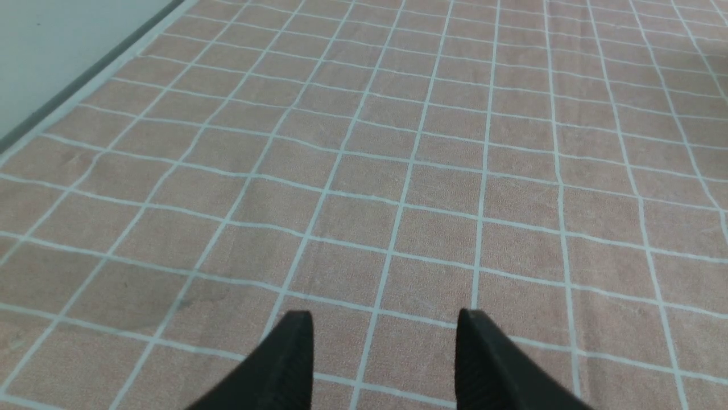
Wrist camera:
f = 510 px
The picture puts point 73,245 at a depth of 27.6 centimeters.
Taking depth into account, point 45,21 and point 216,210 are 22.7 centimeters apart.
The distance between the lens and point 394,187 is 32.8 centimeters.
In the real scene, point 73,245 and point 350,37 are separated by 30.6 centimeters, point to point.
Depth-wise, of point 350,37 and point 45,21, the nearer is point 45,21.
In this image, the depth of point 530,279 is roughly 28.0 centimeters.
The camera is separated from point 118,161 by 32.9 centimeters.
